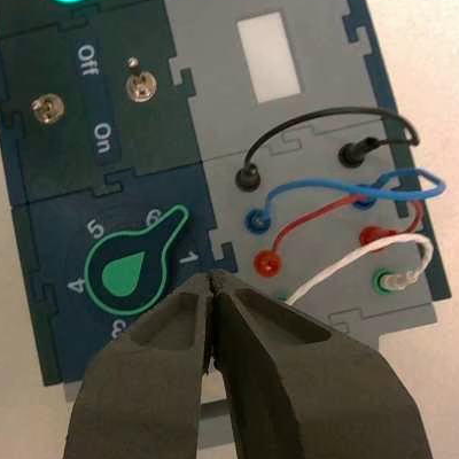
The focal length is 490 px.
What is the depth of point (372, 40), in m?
0.267
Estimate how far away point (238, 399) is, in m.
0.111
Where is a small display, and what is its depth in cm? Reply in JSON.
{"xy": [269, 56], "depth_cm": 27.0}
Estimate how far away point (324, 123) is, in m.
0.263
